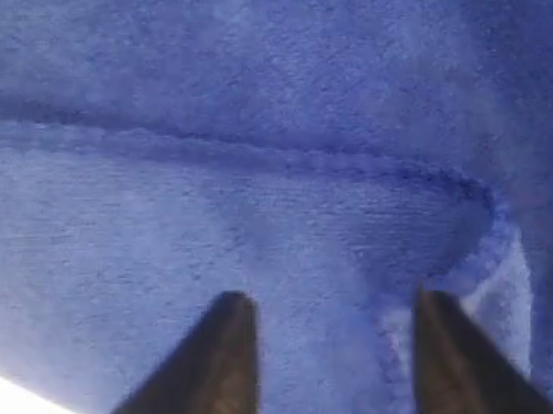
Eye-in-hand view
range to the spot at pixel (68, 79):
141 mm
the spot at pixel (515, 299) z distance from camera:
158 mm
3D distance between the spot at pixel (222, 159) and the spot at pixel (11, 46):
44 mm
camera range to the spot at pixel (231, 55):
142 mm
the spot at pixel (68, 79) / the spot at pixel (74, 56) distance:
4 mm
